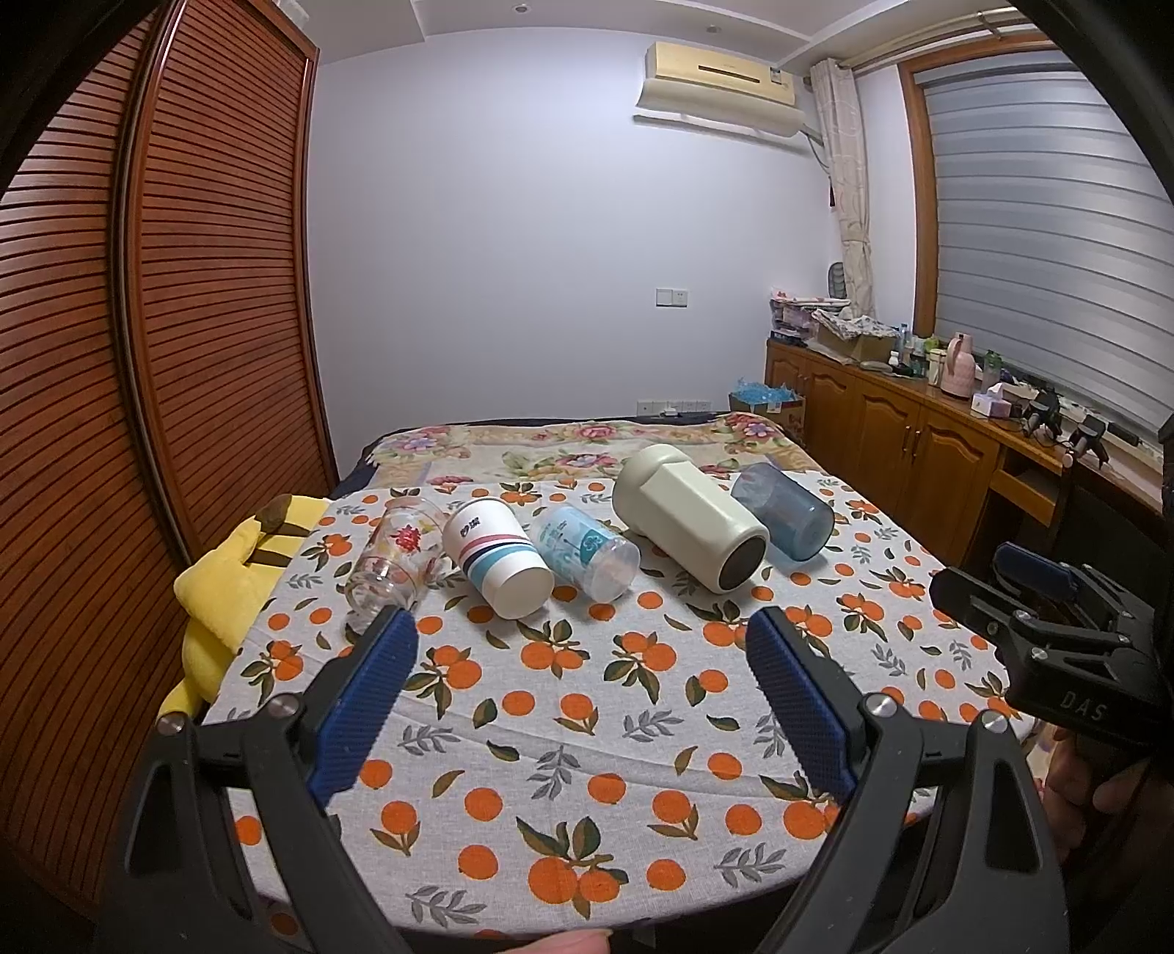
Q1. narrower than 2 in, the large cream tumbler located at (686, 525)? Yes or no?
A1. no

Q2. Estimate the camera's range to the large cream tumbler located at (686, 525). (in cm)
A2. That's 35.6 cm.

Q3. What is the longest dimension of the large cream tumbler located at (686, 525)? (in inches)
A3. I'd put the large cream tumbler located at (686, 525) at 6.0 in.

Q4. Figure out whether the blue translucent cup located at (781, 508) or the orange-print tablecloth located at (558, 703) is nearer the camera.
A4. The orange-print tablecloth is closer to the camera.

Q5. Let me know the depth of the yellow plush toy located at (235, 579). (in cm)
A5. Approximately 44.5 cm.

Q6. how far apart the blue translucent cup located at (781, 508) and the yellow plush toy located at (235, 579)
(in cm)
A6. My estimate is 64.7 cm.

